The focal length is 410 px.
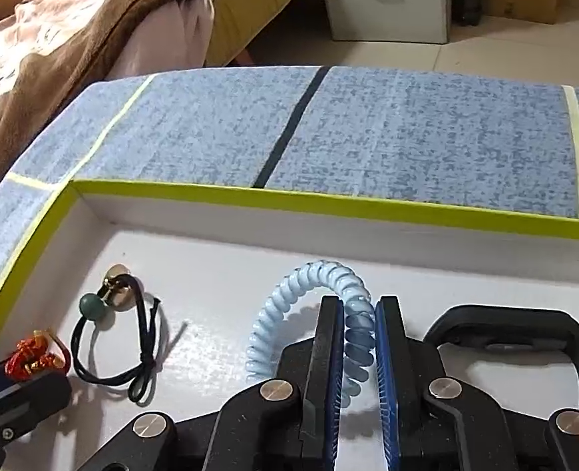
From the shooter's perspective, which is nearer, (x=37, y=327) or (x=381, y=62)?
(x=37, y=327)

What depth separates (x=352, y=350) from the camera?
0.118 metres

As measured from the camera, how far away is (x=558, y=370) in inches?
4.45

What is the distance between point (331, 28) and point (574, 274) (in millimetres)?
1289

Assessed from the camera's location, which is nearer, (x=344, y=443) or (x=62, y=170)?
(x=344, y=443)

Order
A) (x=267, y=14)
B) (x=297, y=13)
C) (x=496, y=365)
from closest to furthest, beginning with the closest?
1. (x=496, y=365)
2. (x=267, y=14)
3. (x=297, y=13)

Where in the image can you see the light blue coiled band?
(305, 326)

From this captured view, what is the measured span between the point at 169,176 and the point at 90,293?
79 millimetres

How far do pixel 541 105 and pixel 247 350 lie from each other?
0.190 m

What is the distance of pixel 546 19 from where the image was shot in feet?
3.478

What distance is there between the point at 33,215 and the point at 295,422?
0.848ft

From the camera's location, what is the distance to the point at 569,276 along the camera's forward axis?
125 millimetres

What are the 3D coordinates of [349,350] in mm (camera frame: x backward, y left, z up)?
(-118, -17, -34)

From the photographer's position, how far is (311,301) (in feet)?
0.510

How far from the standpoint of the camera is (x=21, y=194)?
27.3 centimetres

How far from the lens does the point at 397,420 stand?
0.222 feet

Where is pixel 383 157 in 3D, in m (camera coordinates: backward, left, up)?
(-0.190, -0.045, 0.037)

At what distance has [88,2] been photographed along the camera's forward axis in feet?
3.034
